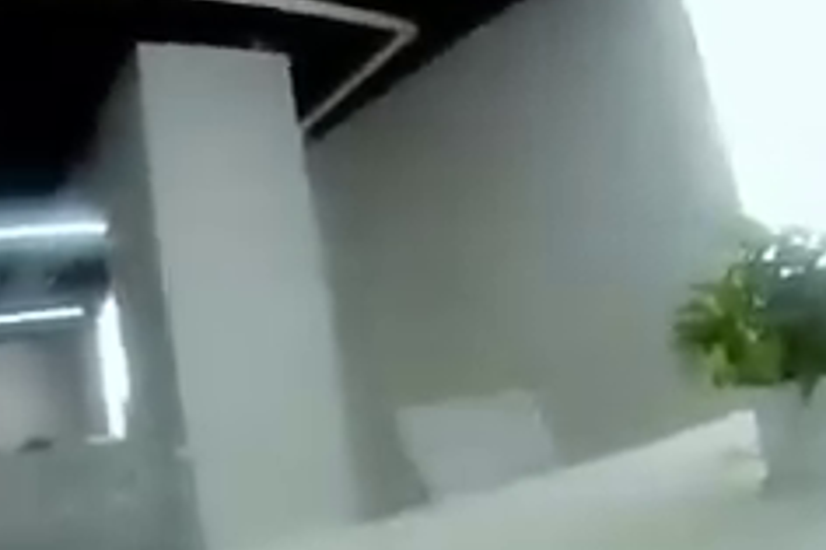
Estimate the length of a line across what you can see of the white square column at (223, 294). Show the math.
Real size ≈ 86.3 cm
Endpoints: (119, 310), (323, 279)
Apparent size = √((323 - 119)² + (310 - 279)²) = 206 px
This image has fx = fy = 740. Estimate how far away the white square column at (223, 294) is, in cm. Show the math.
Depth = focal length · real size / apparent size = 740 · 86.3 / 206 = 310.0 cm
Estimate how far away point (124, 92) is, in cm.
289.8
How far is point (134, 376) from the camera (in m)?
3.088
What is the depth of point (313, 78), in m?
3.377
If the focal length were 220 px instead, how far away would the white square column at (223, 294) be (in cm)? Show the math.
Depth = focal length · real size / apparent size = 220 · 86.3 / 206 = 92.2 cm
